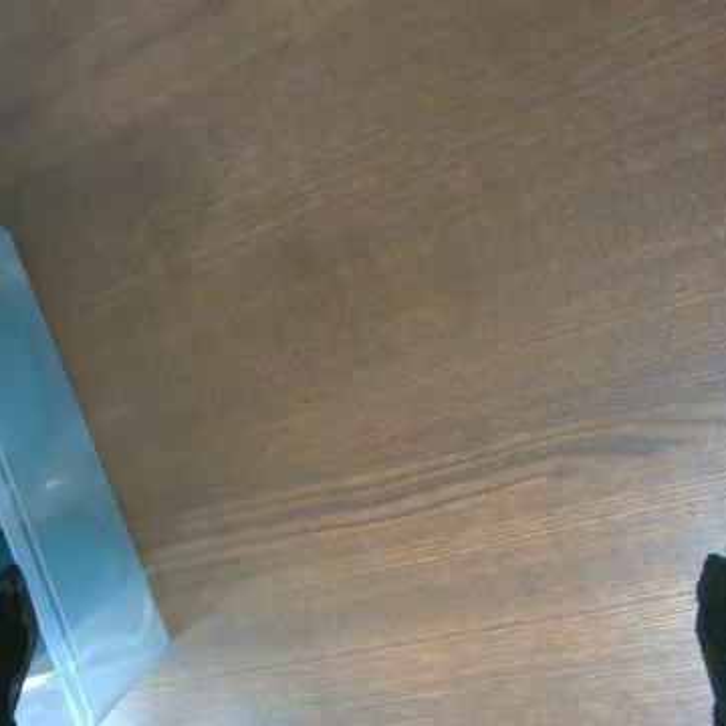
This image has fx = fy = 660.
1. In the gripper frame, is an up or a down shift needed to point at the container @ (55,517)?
down
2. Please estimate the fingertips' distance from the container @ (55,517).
30.6 cm
